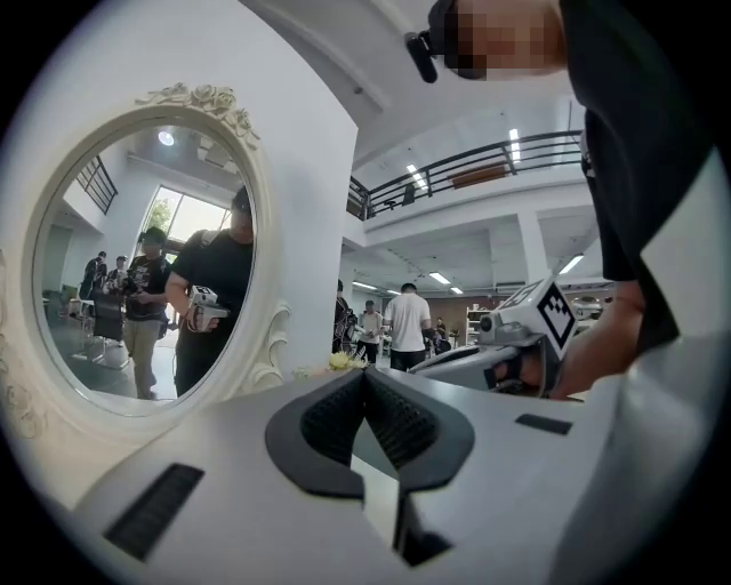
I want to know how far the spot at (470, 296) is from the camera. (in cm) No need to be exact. 492 cm
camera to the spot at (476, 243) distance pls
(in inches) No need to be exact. 109 in
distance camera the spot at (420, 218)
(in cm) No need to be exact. 246 cm
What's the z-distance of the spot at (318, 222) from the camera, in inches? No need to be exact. 18 in
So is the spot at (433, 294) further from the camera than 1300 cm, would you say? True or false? false
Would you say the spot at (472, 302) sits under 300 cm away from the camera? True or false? false
